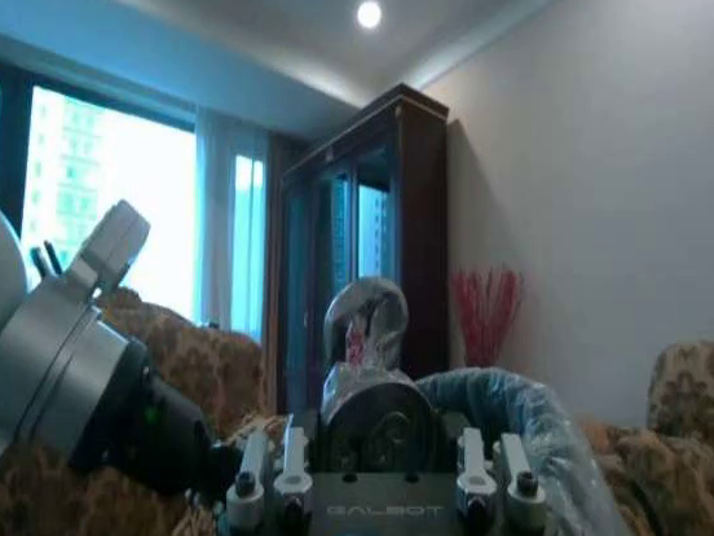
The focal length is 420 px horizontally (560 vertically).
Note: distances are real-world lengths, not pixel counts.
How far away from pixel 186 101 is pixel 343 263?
5.794 ft

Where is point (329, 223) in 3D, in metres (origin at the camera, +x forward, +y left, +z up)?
(3.273, 0.220, 0.258)

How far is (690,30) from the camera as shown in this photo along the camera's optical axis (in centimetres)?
175.7

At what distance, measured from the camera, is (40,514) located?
43.01 inches

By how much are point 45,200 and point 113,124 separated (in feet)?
2.14

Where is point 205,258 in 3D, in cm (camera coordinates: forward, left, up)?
(352.6, 128.7, 6.1)

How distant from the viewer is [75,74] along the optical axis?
10.083 ft

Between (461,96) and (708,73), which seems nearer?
(708,73)

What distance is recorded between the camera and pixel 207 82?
300.3 cm

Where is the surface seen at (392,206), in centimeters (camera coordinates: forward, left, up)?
(250.3, -20.6, 27.1)

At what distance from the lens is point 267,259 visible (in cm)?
386.2

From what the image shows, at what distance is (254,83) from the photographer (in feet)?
9.88

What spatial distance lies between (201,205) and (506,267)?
8.199 ft

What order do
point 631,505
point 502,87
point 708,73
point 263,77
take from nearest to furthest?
1. point 631,505
2. point 708,73
3. point 502,87
4. point 263,77

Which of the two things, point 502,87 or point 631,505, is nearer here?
point 631,505

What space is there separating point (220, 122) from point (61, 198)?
1.32 m

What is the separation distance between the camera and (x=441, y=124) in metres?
2.75

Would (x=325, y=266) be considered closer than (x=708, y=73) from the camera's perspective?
No

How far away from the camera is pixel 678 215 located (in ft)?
5.65

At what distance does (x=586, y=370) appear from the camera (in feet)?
6.36

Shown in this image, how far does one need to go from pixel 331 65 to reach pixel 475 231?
1.44 m

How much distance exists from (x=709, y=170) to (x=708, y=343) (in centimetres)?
57.3

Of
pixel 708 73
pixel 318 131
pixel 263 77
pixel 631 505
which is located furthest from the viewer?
pixel 318 131
